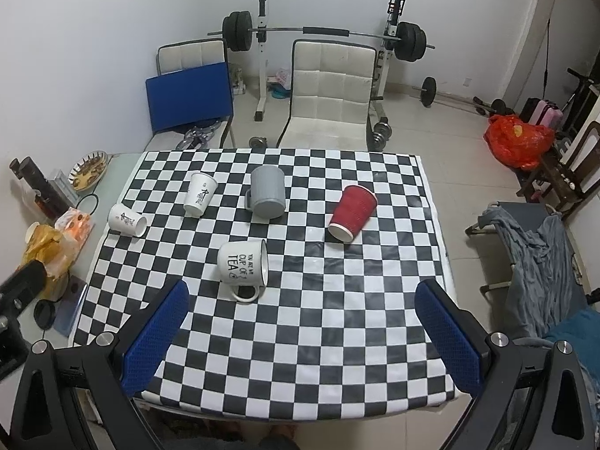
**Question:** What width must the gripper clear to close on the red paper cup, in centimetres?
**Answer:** 8 centimetres

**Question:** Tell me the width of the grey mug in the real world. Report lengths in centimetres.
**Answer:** 8 centimetres

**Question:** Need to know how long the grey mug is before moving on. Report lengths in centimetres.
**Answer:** 13 centimetres

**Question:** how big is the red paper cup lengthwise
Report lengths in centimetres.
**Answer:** 14 centimetres

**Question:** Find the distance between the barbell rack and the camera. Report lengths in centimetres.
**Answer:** 174 centimetres

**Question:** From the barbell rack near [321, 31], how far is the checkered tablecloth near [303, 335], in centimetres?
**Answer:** 198 centimetres

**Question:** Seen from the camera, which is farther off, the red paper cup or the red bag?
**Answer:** the red bag

